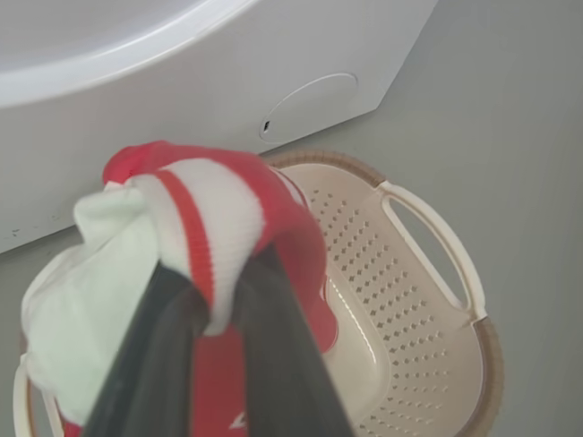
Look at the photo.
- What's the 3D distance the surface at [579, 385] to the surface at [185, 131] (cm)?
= 45
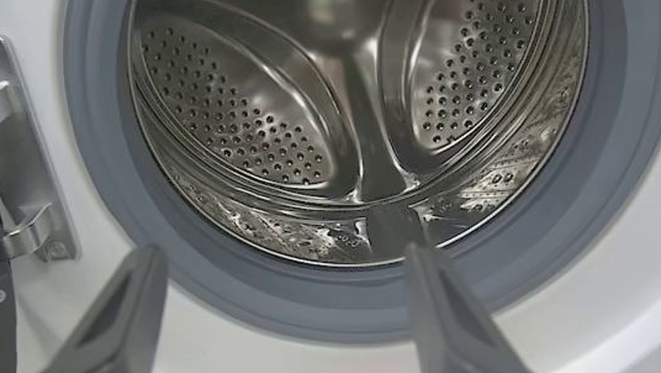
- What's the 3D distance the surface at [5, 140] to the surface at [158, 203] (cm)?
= 10
